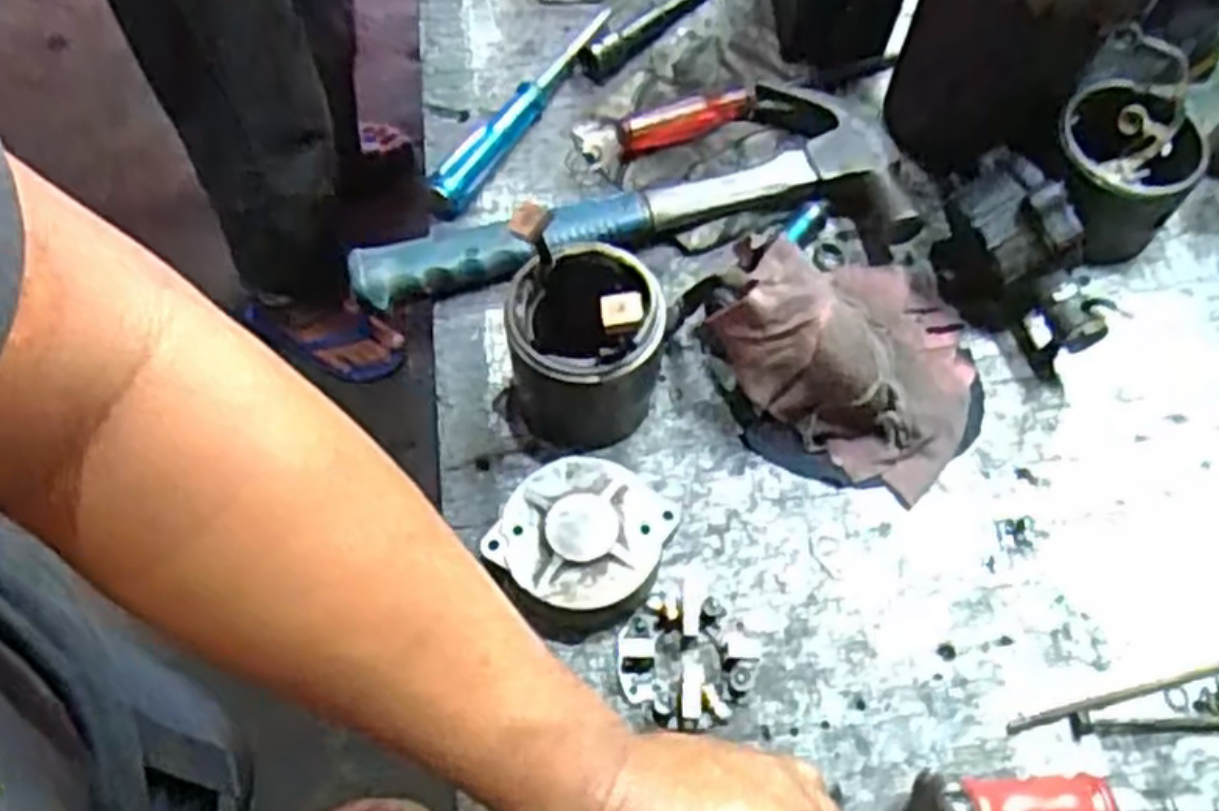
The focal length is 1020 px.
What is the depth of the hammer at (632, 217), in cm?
61.3
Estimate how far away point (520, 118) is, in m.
0.634
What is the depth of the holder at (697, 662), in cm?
50.8
